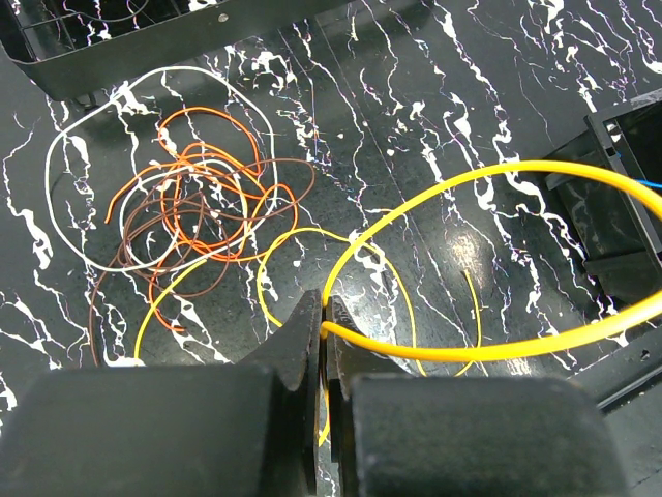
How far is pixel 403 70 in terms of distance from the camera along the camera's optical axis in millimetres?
395

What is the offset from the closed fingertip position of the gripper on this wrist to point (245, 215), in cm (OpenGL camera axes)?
(-7.1, 5.0, -18.8)

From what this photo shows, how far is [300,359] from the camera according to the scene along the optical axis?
8.3 cm

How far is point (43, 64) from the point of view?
0.931 ft

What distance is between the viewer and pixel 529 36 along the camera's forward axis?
42.1cm

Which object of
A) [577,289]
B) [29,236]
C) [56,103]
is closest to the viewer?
[29,236]

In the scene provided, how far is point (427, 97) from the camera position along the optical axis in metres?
0.393

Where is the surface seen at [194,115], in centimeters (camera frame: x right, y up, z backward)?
(-12.3, 12.3, -36.0)

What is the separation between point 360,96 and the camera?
384 mm

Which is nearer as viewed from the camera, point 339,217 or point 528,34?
point 339,217

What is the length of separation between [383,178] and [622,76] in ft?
0.967

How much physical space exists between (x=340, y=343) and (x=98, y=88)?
0.343 metres

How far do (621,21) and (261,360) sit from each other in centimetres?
55.9

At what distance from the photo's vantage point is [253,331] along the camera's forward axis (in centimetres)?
33.6

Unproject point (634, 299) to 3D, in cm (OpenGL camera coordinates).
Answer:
(26.4, -4.1, -34.8)

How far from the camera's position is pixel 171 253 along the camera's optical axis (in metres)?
0.337

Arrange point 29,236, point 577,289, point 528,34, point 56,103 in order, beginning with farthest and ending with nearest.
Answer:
point 528,34
point 577,289
point 56,103
point 29,236

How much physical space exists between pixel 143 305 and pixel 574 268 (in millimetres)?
391

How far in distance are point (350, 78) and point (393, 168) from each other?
98 mm

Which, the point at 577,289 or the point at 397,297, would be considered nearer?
the point at 397,297

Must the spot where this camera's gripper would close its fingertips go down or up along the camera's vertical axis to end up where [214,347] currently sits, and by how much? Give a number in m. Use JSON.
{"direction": "down", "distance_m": 0.058}

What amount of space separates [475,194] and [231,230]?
0.228m

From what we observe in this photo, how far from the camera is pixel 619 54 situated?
0.431 metres

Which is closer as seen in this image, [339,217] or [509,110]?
[339,217]

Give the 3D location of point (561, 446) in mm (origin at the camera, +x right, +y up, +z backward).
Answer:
(18, -15, -31)

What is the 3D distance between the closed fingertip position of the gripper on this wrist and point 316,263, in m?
0.203

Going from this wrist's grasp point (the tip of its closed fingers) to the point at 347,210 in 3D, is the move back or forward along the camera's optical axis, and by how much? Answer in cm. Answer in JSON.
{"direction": "forward", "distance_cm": 21.4}
